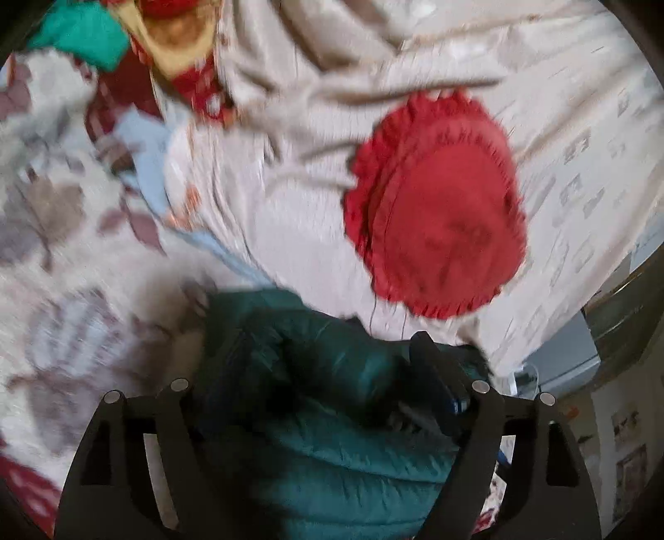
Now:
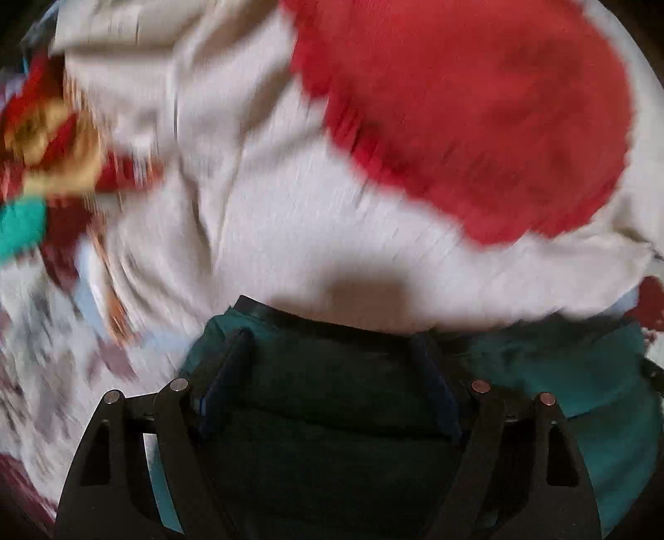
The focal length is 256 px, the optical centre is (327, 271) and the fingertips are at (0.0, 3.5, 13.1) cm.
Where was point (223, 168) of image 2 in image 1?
[285, 163]
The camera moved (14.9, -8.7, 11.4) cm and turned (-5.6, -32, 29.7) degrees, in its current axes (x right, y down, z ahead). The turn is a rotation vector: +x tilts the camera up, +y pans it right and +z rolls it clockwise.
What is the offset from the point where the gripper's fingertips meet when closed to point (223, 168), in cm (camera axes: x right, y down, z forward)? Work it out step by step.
Same point in image 1: (285, 163)
Lens distortion: large, but it has little effect on this depth
With the camera's turn undone = (285, 163) rotated by (5.6, 32, -29.7) degrees = (368, 132)
Disparity in x = 368 − 223 = 145 px
Pixels from centre = 368 − 327 = 41 px
Depth = (focal length × move right − pixels from centre × move ahead) ÷ disparity = (256 × 14.9 − 41 × 11.4) ÷ 145 = (3814.4 − 467.4) ÷ 145 = 3347 ÷ 145 = 23.1 cm
Right of the camera ≈ -10.6 cm
Down from the camera ≈ -10.5 cm
From the fingertips = (right, down, depth) − fingertips = (-10.6, -10.5, 23.1) − (0.0, 3.5, 13.1) = (-10.6, -14.0, 10.0) cm
Between the fingers? no
